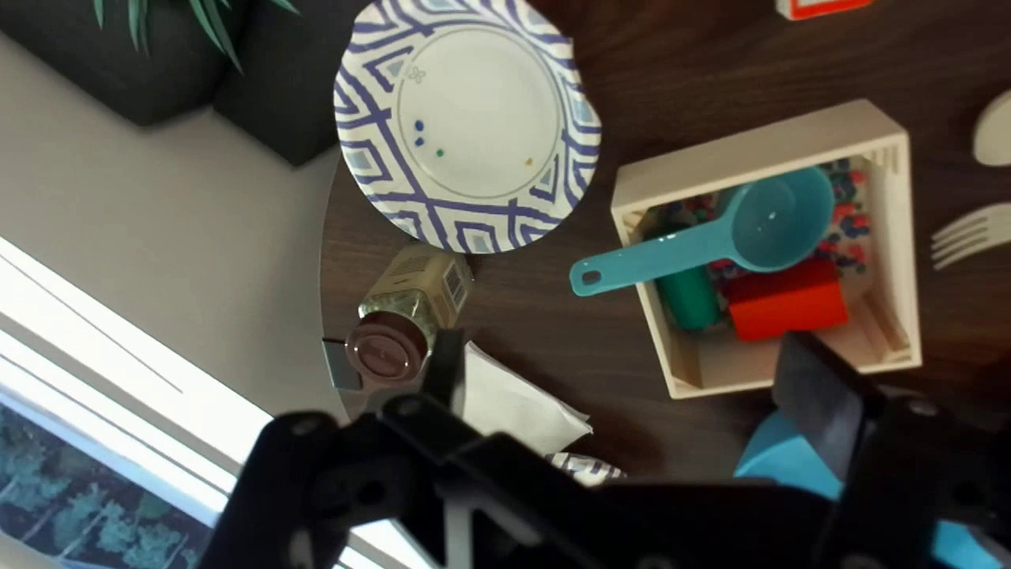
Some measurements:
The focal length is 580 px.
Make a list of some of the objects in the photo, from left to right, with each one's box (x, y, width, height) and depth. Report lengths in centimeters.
1. patterned paper plate: [334, 0, 267, 253]; 34.6 cm
2. spice jar: [345, 243, 128, 140]; 33.5 cm
3. white napkin: [463, 342, 129, 112]; 44.6 cm
4. white wooden box: [611, 100, 311, 298]; 32.0 cm
5. green cylinder: [644, 226, 77, 104]; 34.3 cm
6. red block: [725, 258, 123, 83]; 32.4 cm
7. blue bowl: [735, 412, 267, 157]; 35.7 cm
8. white plastic fork: [931, 203, 80, 67]; 31.6 cm

